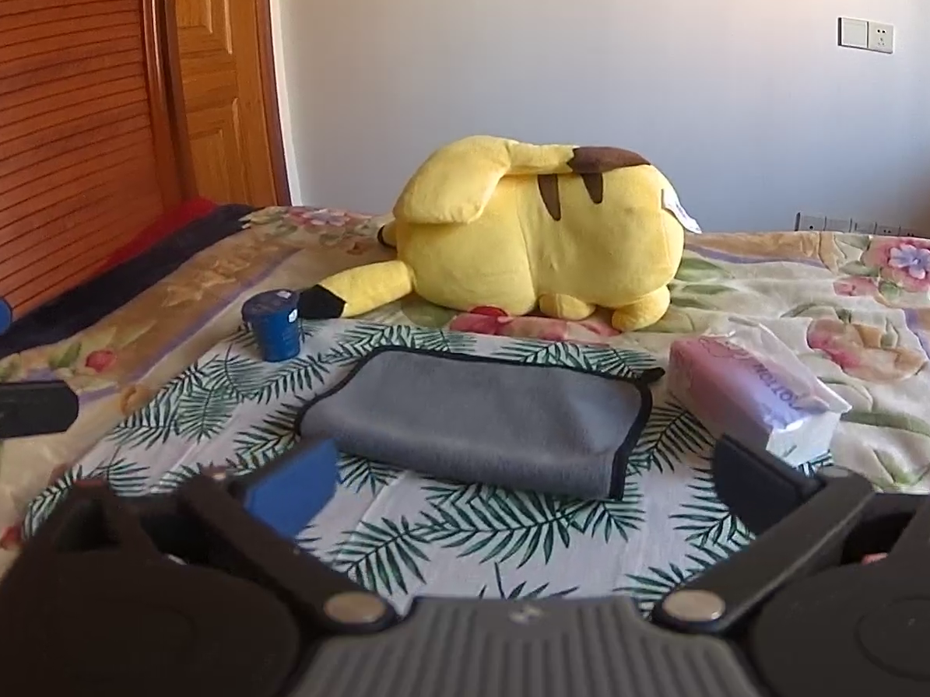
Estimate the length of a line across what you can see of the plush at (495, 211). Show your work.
Actual span ≈ 21.9 cm
Endpoints: (492, 306), (499, 137)
Span in the image = √((499 - 492)² + (306 - 137)²) = 169 px
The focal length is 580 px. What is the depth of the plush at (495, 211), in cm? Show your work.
Depth = focal length × actual span / span in the image = 580 × 21.9 / 169 = 75.2 cm
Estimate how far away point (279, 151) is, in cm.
189.7
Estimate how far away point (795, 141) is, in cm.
148.6
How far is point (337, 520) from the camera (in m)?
0.40
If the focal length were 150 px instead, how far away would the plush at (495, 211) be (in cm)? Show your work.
Depth = focal length × actual span / span in the image = 150 × 21.9 / 169 = 19.4 cm
